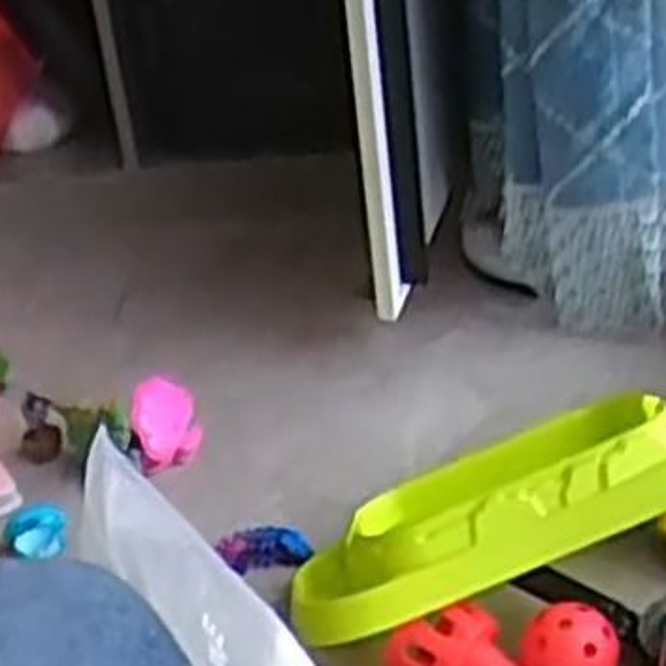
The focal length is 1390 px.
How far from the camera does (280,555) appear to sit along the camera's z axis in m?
1.227

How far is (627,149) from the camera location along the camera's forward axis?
1.447m

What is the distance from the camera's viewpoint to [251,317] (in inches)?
68.64

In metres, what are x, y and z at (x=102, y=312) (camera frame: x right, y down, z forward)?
(-0.298, -0.026, 1.807)

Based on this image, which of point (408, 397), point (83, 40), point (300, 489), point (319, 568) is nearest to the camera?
point (319, 568)

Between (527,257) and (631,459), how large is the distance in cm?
62.3

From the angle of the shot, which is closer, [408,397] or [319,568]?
[319,568]

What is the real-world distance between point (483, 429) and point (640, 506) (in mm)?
387

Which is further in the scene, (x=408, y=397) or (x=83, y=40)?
(x=83, y=40)

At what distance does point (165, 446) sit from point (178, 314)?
42.6 cm

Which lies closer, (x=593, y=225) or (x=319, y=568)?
(x=319, y=568)

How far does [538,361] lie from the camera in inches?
59.65

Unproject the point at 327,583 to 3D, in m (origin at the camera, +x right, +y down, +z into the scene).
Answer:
(-0.005, 0.208, 1.143)

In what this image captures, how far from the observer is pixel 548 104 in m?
1.439

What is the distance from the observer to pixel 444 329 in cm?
164.3

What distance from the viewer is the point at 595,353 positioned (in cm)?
156.6

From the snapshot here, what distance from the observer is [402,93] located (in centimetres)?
152.0

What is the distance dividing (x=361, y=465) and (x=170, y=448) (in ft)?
0.632

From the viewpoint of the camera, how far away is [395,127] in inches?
58.56

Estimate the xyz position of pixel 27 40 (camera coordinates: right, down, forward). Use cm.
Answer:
(-43.6, -41.5, 201.4)

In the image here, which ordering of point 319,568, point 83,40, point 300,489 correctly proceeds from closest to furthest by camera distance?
point 319,568 → point 300,489 → point 83,40

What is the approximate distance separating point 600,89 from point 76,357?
76.8 centimetres

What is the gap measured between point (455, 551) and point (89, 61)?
1155 millimetres
